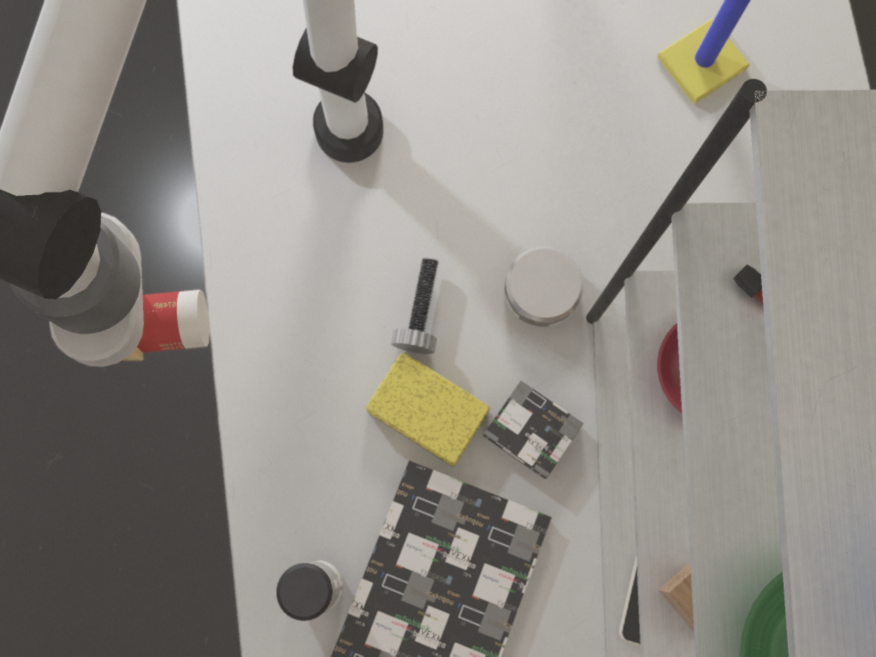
(1) Which object has the greater depth, the plug at (750, 282) or the box at (533, 429)?
Solution: box
(2) Now determine: point (147, 286) or the sponge at (428, 409), which is farther from the camera?
Solution: point (147, 286)
(3) Checking: how far is point (709, 265) from my camera right now, in cm? Roughly is fine.
Solution: 77
